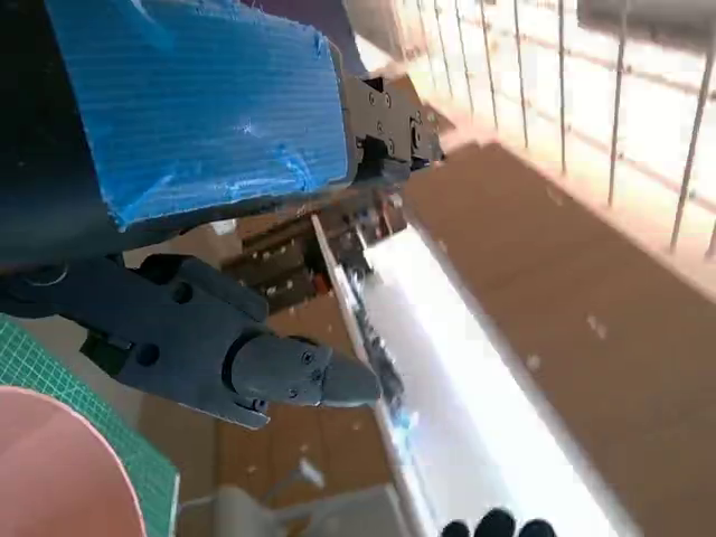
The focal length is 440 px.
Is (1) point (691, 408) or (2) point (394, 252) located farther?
(2) point (394, 252)

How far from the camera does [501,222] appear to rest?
9.522ft

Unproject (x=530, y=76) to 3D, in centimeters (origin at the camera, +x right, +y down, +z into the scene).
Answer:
(156.8, -175.2, 392.0)

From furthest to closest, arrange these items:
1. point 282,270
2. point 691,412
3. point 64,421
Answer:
point 282,270 > point 691,412 > point 64,421

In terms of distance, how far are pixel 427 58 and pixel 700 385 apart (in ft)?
15.737

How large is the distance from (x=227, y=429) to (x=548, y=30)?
3.799 metres

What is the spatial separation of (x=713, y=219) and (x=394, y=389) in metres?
2.273

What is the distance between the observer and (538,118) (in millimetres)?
4008

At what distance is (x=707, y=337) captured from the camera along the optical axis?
186.2cm

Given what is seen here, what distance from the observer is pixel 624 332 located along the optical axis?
2011 mm

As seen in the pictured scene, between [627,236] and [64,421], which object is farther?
[627,236]

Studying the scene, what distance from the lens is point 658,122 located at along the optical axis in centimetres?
291.7

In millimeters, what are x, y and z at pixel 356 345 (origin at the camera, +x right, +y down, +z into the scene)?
(-1, 430, 2561)

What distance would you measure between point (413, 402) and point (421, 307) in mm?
764

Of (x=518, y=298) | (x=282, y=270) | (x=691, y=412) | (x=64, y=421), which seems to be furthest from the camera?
(x=282, y=270)

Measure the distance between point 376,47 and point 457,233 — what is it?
336.3cm

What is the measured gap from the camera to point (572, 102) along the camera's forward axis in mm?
3598

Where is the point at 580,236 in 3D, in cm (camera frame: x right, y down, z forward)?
(130.6, -20.3, 255.1)

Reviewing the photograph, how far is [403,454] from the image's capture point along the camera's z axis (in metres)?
2.071

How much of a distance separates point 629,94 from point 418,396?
8.451ft

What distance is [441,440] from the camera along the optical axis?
220.1 centimetres

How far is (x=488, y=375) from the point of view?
7.881 feet

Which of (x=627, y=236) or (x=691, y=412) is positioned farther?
(x=627, y=236)
